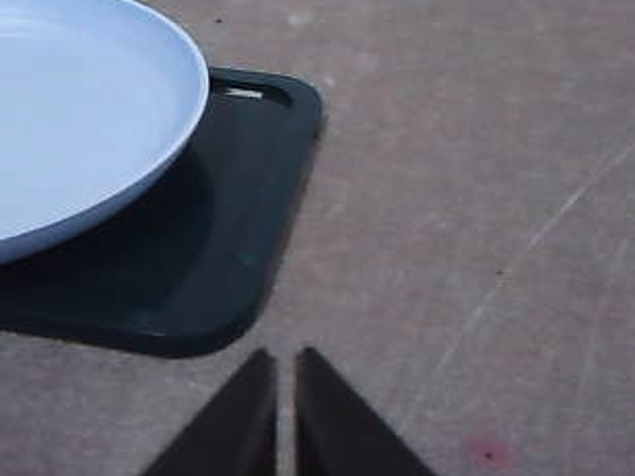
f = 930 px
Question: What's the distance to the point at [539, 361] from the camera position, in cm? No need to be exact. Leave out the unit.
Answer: 29

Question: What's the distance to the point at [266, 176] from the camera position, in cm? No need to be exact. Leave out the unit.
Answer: 35

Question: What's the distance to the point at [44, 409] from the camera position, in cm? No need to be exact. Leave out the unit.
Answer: 26

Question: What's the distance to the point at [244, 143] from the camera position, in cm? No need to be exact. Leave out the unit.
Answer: 36

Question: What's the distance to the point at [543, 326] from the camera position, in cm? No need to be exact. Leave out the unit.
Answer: 30

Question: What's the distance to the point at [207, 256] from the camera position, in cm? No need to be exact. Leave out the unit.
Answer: 31

